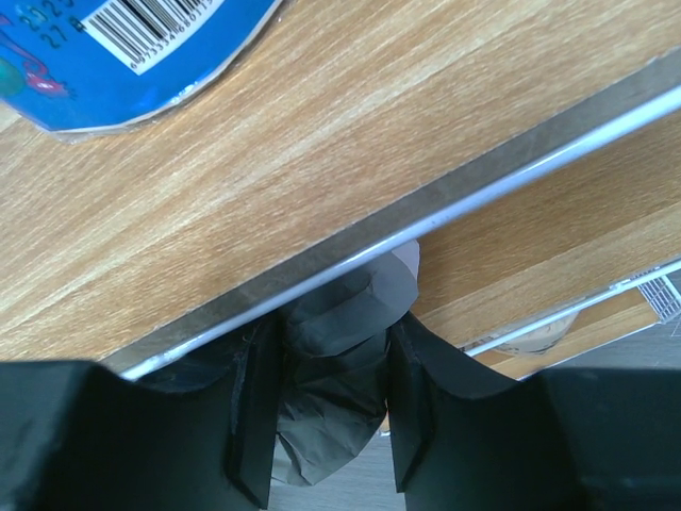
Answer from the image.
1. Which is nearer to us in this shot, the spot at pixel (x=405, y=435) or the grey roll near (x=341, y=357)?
the spot at pixel (x=405, y=435)
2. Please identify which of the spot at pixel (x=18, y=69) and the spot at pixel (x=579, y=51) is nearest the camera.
the spot at pixel (x=579, y=51)
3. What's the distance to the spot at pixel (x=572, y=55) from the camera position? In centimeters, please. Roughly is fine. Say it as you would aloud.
six centimetres
